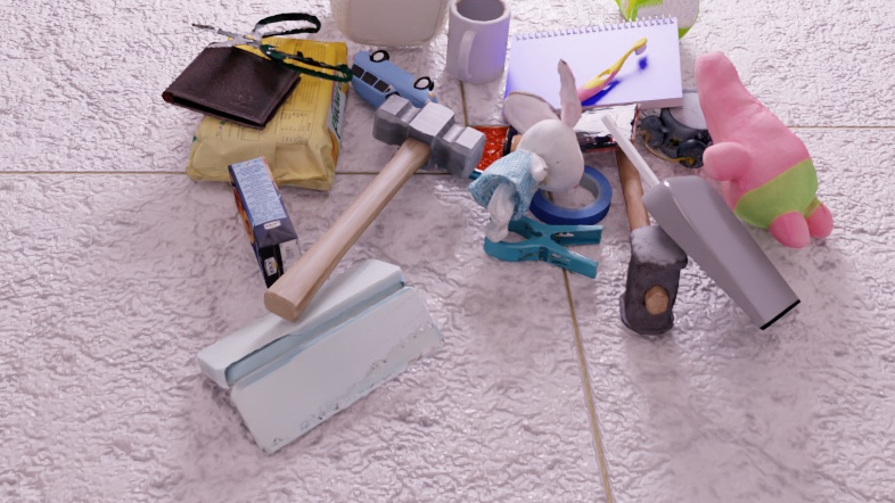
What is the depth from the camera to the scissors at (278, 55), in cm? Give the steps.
Edges: (195, 23), (338, 82)
True size across the view ≈ 17.7 cm
Apparent size = √((338 - 195)² + (82 - 23)²) = 155 px
Focal length ≈ 1040 px
Depth = focal length · true size / apparent size = 1040 · 17.7 / 155 = 118.8 cm
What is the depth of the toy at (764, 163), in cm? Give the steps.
Edges: (695, 62), (826, 237)
True size across the view ≈ 23.5 cm
Apparent size = √((826 - 695)² + (237 - 62)²) = 219 px
Depth = focal length · true size / apparent size = 1040 · 23.5 / 219 = 111.6 cm
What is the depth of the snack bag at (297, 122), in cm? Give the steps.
Edges: (191, 145), (341, 145)
True size across the view ≈ 17.0 cm
Apparent size = 341 - 191 = 150 px
Depth = focal length · true size / apparent size = 1040 · 17.0 / 150 = 117.9 cm
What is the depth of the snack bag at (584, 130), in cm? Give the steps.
Edges: (508, 136), (634, 127)
True size across the view ≈ 14.3 cm
Apparent size = √((634 - 508)² + (136 - 127)²) = 126 px
Depth = focal length · true size / apparent size = 1040 · 14.3 / 126 = 118.0 cm
